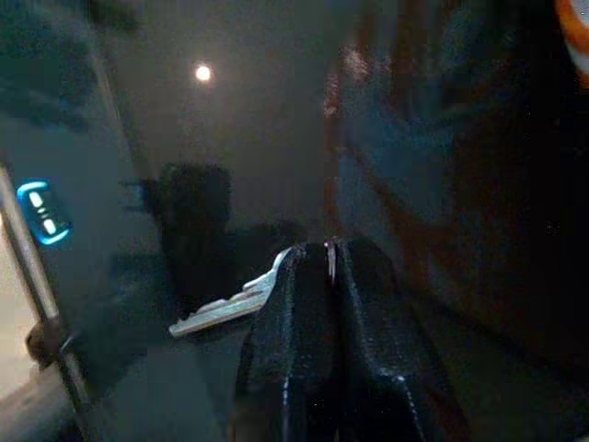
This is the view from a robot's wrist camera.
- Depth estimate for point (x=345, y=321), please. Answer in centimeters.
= 7.1
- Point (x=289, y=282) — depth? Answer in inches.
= 2.9
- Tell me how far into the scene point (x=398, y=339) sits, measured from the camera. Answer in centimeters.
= 6.2
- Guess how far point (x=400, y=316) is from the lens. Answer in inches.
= 2.7
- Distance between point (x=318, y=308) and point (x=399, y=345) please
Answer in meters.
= 0.015
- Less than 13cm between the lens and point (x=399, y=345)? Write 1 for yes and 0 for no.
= 1
